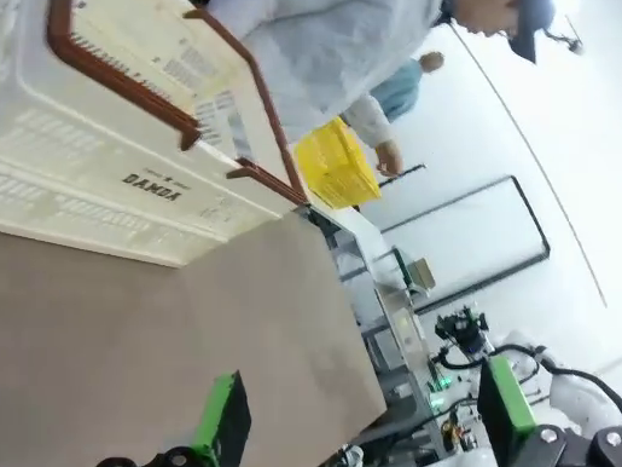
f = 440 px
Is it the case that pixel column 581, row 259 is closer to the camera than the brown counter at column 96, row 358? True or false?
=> false
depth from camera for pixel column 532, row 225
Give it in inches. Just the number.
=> 159
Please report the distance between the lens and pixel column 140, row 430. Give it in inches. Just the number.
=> 15
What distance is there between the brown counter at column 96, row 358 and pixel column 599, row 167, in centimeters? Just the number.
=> 468
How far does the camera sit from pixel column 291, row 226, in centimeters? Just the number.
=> 113
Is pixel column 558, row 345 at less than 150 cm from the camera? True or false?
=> false
